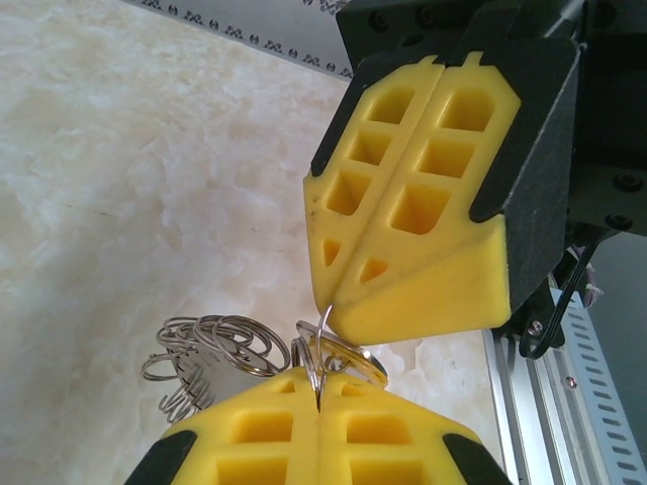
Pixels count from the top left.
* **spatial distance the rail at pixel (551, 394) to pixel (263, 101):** 0.396 metres
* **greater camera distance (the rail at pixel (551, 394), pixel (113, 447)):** The rail at pixel (551, 394)
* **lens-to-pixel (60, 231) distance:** 0.278 metres
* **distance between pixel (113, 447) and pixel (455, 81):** 0.240 metres
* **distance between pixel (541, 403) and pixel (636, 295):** 0.223 metres
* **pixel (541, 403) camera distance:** 0.315 metres
